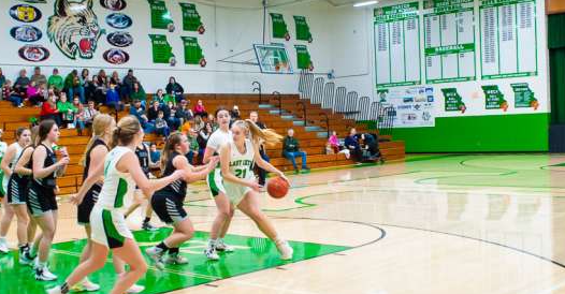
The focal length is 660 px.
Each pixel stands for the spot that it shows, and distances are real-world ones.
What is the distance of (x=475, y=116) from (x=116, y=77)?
44.7 ft

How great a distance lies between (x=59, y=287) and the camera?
537 centimetres

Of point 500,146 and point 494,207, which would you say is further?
point 500,146

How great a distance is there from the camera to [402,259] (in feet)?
23.0

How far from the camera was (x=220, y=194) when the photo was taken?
751cm

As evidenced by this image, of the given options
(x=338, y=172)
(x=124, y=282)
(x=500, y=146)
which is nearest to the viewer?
(x=124, y=282)

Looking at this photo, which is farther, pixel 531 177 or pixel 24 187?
pixel 531 177

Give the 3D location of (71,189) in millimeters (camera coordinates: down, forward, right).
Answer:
(1046, 16119, -5209)

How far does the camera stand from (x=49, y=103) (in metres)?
17.5

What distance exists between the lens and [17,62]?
19.4 meters

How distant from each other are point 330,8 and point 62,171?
23.8m

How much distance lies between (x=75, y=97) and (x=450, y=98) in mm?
14499

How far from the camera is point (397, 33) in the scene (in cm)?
2733

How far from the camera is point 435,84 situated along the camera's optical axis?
26426 mm

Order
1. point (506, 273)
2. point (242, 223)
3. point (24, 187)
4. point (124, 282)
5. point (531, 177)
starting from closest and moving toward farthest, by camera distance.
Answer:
point (124, 282), point (506, 273), point (24, 187), point (242, 223), point (531, 177)

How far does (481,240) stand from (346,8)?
2220 cm

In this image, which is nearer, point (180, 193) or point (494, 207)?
point (180, 193)

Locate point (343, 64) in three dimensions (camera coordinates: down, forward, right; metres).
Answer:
(-3.60, 29.12, 2.65)

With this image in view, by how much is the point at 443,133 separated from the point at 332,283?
21.3 meters

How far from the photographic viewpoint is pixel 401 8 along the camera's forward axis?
27.1 metres

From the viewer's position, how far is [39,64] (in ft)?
65.2

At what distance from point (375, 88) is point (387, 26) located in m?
2.61

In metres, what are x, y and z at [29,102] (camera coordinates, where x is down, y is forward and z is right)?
(-1.27, 18.58, -7.19)
